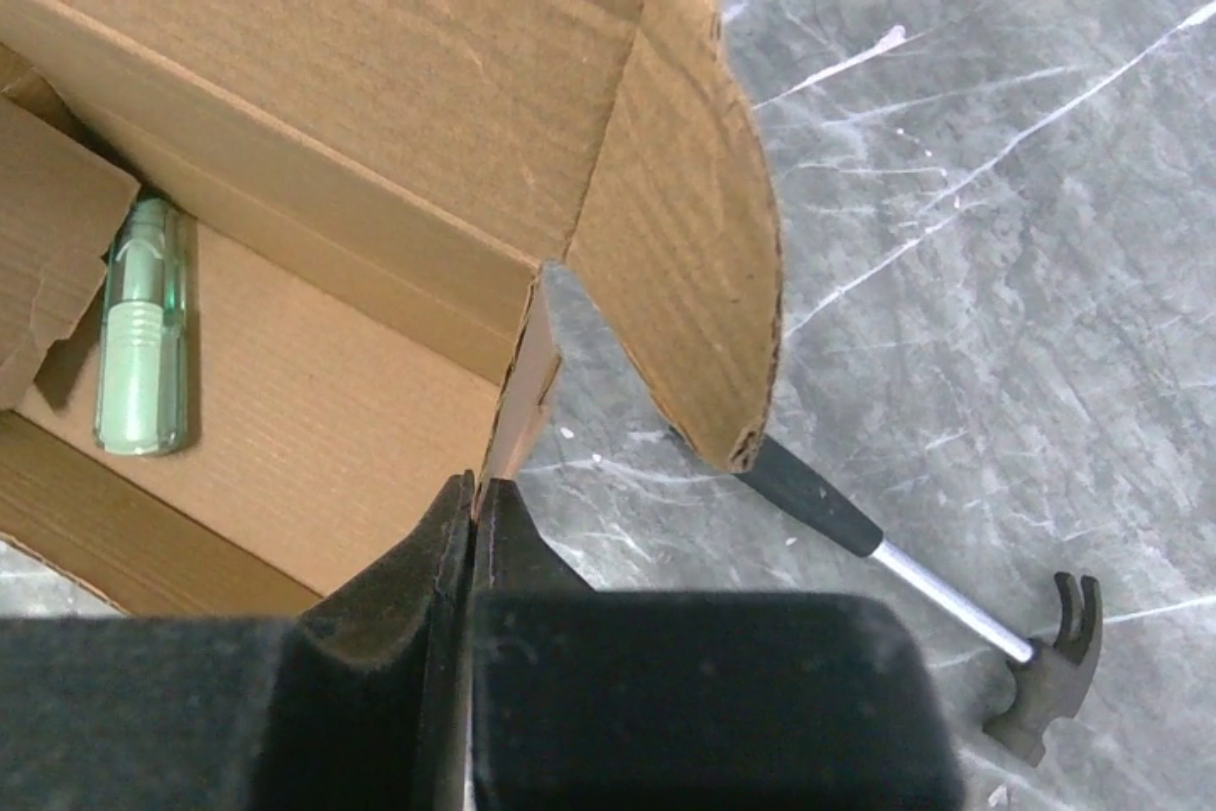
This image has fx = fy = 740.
[request] Is it false that the pale green bottle at (139, 429) sits left of the photo's centre?
[reply] no
[request] With 12 o'clock as straight ahead, which is closer to the direction of the box at (402, 147) for a viewer in front of the camera looking back at it: 9 o'clock or 3 o'clock?
[reply] 3 o'clock
[request] To centre the pale green bottle at (139, 429) in the photo, should the pale green bottle at (139, 429) be slid right or left, as seen from the camera?
[reply] right
